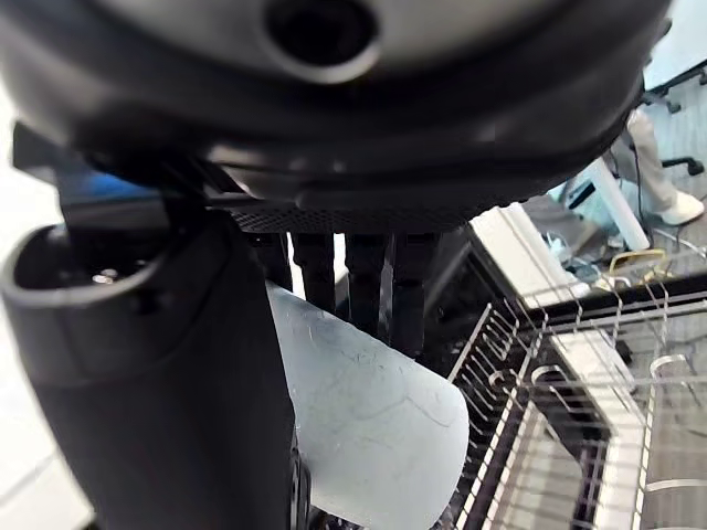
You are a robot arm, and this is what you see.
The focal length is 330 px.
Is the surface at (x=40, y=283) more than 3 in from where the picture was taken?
nope
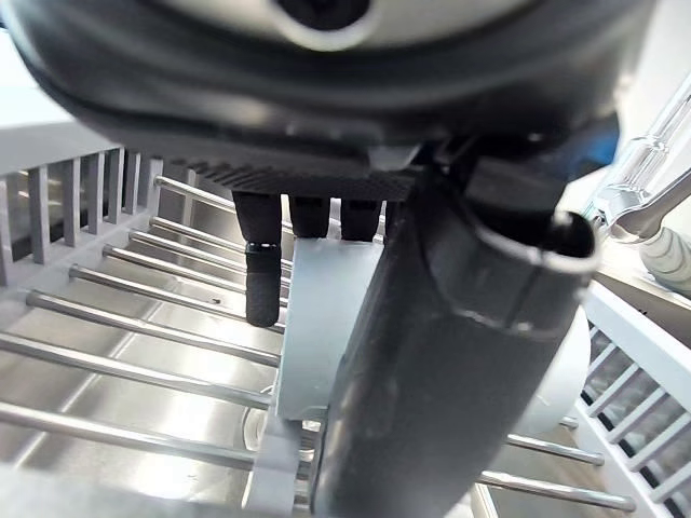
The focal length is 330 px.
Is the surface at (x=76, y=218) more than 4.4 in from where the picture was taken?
yep
